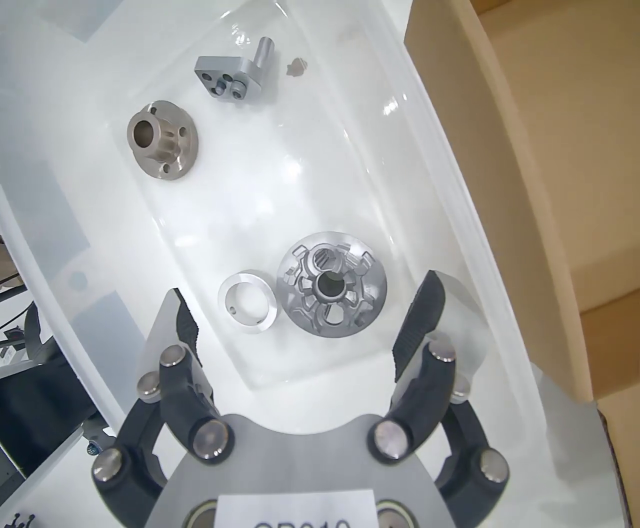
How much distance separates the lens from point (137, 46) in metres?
0.174

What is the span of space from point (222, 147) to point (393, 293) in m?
0.164

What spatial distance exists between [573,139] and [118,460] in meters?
0.256

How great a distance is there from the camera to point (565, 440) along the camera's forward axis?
0.169 m

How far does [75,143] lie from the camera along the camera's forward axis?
0.201 metres

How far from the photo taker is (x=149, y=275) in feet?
0.695

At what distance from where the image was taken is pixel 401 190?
15.8 cm

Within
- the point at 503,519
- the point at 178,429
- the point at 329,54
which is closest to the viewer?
the point at 178,429

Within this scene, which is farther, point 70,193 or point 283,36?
point 70,193

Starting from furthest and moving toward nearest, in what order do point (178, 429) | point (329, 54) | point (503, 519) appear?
point (503, 519)
point (329, 54)
point (178, 429)

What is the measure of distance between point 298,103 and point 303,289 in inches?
4.97

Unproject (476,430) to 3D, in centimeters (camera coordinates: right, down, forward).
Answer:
(4.9, 5.1, 7.1)

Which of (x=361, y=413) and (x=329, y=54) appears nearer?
(x=329, y=54)

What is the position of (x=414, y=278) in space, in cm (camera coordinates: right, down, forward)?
(6.8, 1.1, 16.8)

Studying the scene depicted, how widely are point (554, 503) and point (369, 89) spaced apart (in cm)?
37.3

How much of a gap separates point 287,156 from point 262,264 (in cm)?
8.2

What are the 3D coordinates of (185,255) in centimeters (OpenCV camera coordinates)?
(-10.9, -0.6, 20.1)

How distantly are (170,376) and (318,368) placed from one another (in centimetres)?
14.2

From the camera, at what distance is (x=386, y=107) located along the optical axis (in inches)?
5.90

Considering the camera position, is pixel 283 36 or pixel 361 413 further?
pixel 361 413

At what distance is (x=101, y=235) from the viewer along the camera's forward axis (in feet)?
0.701

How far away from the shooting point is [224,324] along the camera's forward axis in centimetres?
20.7

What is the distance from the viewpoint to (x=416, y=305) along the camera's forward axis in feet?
0.316
